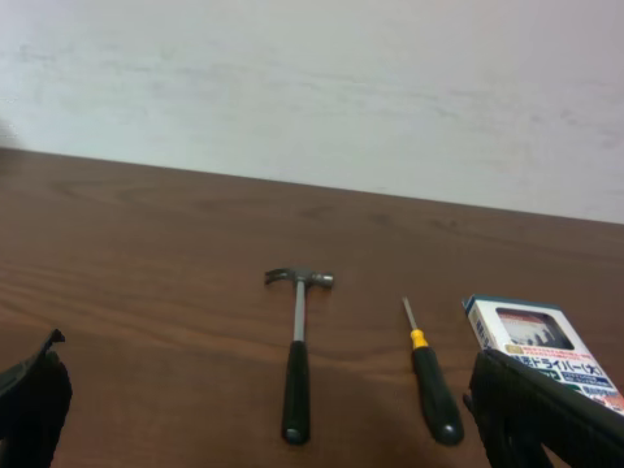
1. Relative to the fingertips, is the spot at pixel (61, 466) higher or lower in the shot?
In the shot, the spot at pixel (61, 466) appears lower than the fingertips.
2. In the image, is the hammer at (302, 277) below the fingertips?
No.
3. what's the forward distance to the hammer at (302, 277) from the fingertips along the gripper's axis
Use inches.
Approximately 11.2 in.
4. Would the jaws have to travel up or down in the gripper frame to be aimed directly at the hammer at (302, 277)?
The gripper should go down.
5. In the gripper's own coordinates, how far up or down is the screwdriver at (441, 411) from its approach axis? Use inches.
Move the gripper 6.1 in down.
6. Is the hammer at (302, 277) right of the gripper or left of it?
Easy: right.
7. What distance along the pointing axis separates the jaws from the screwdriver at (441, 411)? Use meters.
0.135 m forward.
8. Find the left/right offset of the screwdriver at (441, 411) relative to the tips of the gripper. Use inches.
4.6 in right or so.
